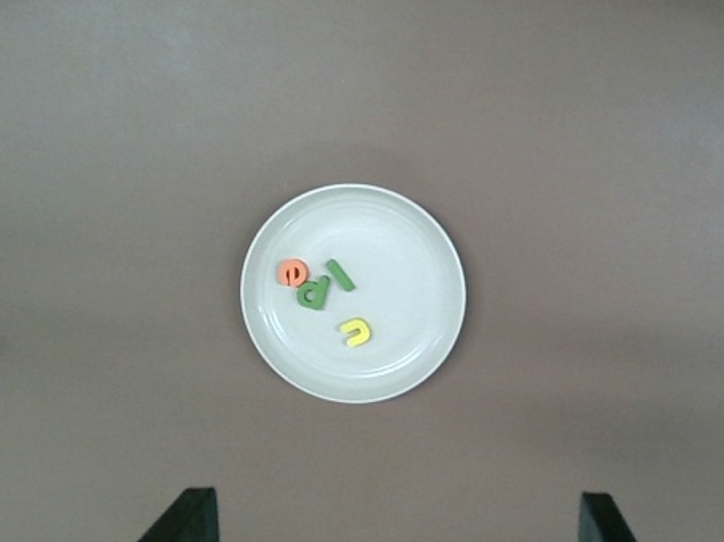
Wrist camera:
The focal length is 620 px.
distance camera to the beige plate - 0.57 m
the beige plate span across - 0.20 m
